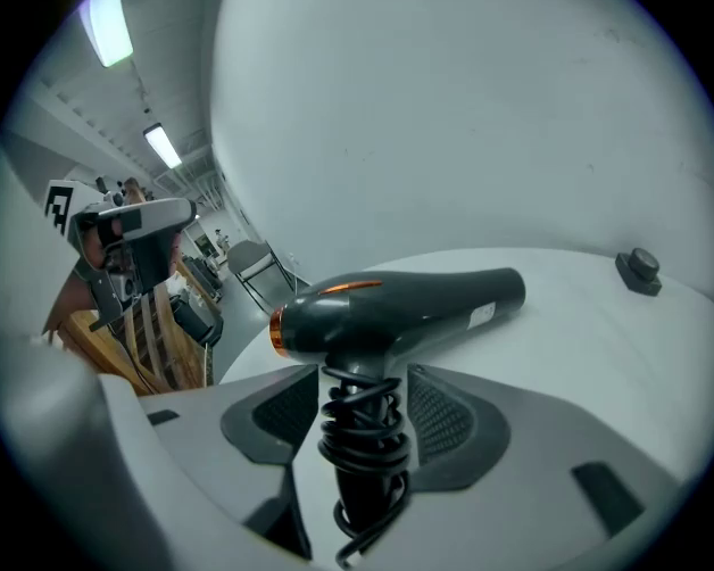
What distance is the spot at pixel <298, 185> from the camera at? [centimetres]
65.0 cm
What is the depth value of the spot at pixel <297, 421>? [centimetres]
7.8 cm
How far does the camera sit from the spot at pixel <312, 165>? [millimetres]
502 mm
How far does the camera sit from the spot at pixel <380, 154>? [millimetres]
314 mm
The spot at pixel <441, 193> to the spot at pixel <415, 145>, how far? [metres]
0.103 m
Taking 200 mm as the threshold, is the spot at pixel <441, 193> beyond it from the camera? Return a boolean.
true
